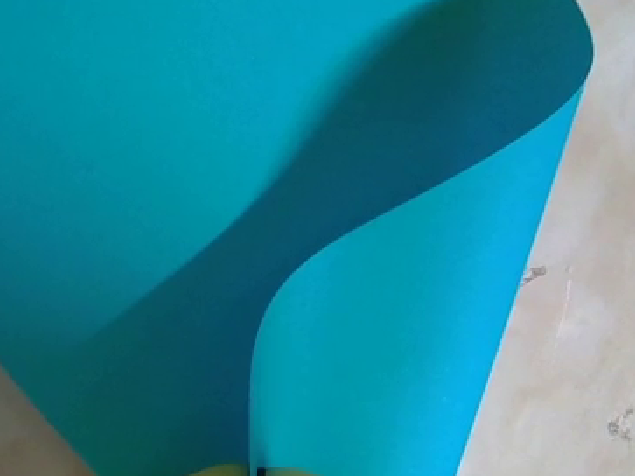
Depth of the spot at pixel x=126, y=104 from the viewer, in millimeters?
Approximately 79 mm
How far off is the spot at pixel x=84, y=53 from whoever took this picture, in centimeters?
Approximately 7.5 cm
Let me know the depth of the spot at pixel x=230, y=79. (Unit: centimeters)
Approximately 8.5 cm
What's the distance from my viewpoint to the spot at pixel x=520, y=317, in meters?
Approximately 0.132 m
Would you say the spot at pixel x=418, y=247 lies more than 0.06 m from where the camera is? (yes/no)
Yes
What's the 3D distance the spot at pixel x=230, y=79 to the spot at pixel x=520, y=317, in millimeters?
Approximately 76 mm
